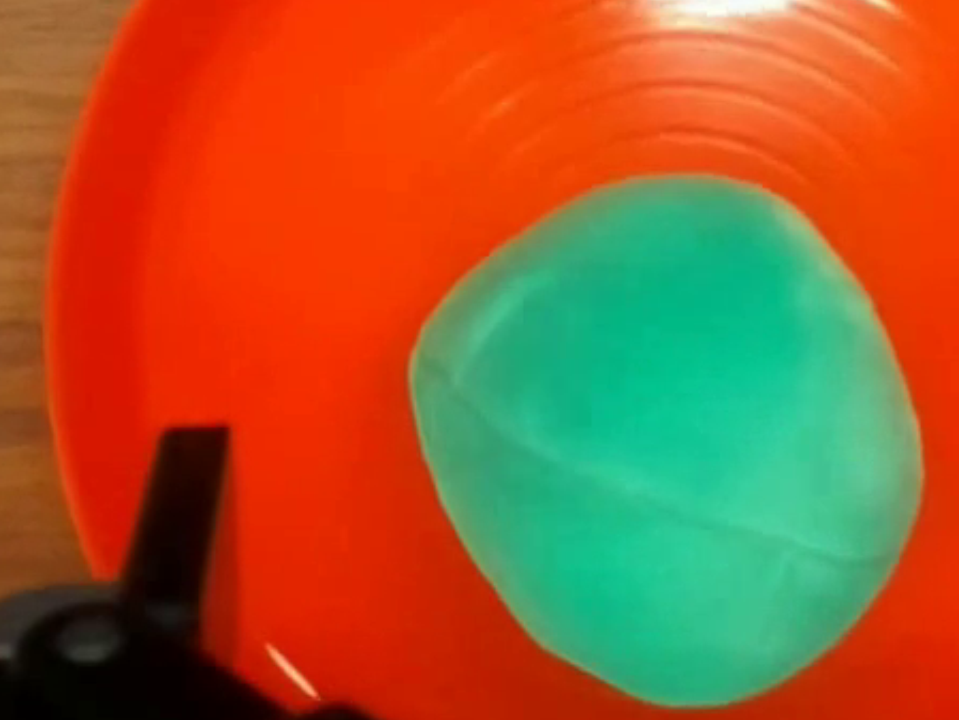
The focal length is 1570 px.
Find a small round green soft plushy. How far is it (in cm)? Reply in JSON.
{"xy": [667, 421], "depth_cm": 18.1}
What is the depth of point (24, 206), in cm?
25.2
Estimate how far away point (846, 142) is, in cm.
23.6
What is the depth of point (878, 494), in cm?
18.7
